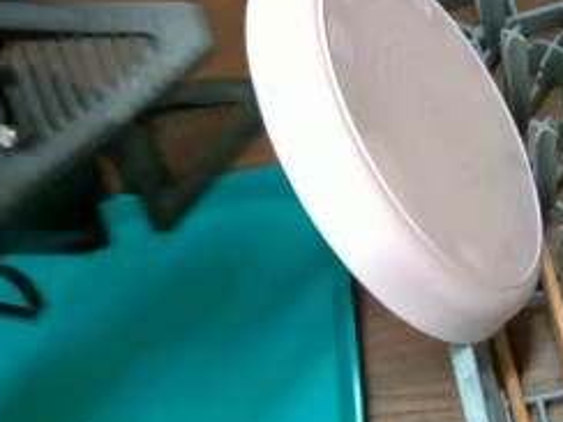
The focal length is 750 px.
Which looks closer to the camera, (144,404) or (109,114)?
(109,114)

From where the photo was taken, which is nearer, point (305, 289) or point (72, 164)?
point (72, 164)

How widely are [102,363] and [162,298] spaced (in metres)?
0.055

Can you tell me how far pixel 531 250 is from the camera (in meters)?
0.326

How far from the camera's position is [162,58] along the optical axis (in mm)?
216

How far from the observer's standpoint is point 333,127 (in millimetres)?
253

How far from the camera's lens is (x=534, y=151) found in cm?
37.7

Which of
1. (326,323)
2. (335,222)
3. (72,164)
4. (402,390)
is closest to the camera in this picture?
(72,164)

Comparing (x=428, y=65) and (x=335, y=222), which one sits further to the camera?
(x=428, y=65)

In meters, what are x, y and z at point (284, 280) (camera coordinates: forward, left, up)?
(0.448, -0.003, -0.042)

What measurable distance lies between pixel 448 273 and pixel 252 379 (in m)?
0.196

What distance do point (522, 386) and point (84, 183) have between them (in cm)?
24.6

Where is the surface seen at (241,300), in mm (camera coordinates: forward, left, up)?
(452, 24, -55)

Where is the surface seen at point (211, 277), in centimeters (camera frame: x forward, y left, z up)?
(46.6, 4.3, -4.2)

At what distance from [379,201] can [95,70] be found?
0.099 m

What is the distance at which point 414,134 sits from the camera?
291mm

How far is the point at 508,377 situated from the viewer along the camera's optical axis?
1.185ft

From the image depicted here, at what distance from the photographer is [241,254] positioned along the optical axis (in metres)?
0.466

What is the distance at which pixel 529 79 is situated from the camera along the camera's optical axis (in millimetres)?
424

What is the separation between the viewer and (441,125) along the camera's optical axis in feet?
1.028

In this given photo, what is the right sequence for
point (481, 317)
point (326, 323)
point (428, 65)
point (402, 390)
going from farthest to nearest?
point (326, 323), point (402, 390), point (428, 65), point (481, 317)

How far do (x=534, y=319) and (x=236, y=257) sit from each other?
0.597 feet

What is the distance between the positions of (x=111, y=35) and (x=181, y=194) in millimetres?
108
